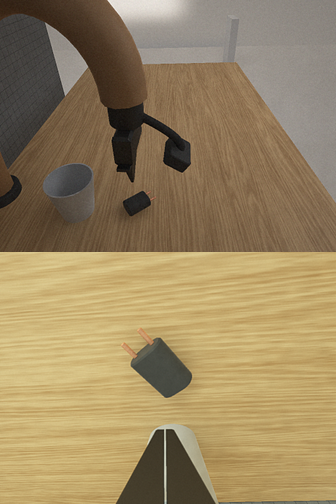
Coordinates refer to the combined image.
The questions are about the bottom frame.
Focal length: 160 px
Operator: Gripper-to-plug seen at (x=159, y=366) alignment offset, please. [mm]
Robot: 4 millimetres to the left, then 13 millimetres up.
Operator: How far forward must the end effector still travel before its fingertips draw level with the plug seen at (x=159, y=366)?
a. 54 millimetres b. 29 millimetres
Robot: a
